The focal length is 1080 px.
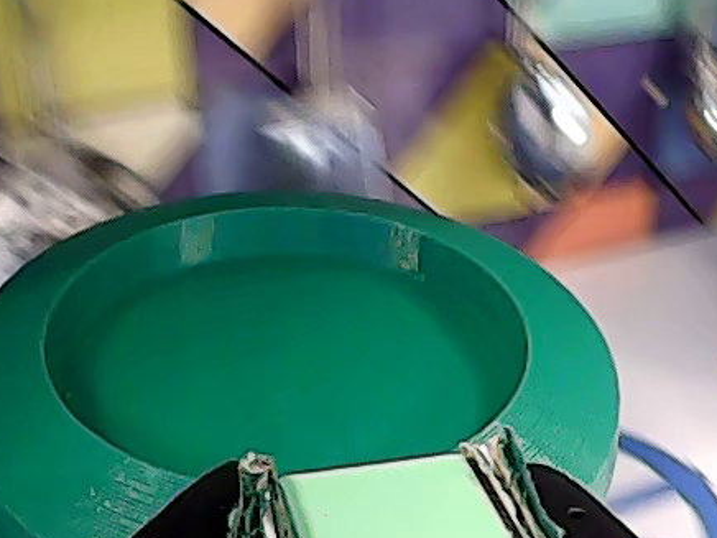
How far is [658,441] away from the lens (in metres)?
0.308

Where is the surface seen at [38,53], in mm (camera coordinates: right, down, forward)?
(-96, -65, 322)

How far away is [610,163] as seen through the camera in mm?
416

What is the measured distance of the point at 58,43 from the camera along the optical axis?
1.061 ft

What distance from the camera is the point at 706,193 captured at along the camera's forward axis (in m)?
0.437

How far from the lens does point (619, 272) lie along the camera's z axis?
1.354ft

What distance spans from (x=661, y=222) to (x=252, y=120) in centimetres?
18.0

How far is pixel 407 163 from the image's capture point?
0.387m

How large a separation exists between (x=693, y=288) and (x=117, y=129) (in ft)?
0.706

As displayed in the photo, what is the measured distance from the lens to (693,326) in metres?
0.370

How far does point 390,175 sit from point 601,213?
9.4cm

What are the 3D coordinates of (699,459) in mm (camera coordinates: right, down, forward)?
(97, 54, 300)

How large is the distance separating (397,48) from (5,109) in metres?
0.129

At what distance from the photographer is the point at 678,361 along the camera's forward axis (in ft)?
1.146

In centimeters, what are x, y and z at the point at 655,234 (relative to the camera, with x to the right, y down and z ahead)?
(12.2, -1.4, 43.9)

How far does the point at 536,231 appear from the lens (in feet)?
1.377

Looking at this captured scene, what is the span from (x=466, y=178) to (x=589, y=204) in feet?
0.191

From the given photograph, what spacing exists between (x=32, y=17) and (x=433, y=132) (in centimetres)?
14.3
